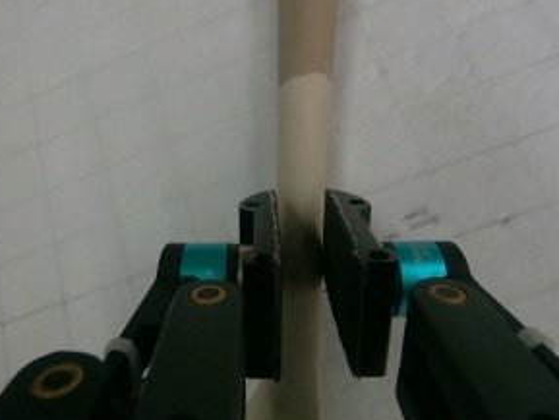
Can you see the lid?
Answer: Nope.
What's the depth to the beige shaft, in mm?
Answer: 99
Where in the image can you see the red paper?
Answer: No red paper in view.
Point (144, 244) is it farther from camera than point (294, 188)?
Answer: Yep.
